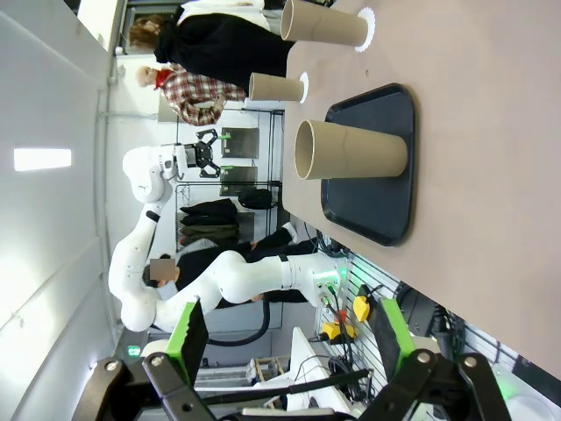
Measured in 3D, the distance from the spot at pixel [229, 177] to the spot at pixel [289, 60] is 321.7 cm.
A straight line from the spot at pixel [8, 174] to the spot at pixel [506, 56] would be 273.8 cm long.
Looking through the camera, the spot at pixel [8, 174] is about 172.9 cm away.
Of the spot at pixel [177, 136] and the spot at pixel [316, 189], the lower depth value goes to the spot at pixel [316, 189].
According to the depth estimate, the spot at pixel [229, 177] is 417.8 cm from the camera.
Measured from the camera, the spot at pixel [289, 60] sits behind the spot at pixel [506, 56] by 79.3 cm.
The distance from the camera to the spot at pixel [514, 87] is 25.1 cm.
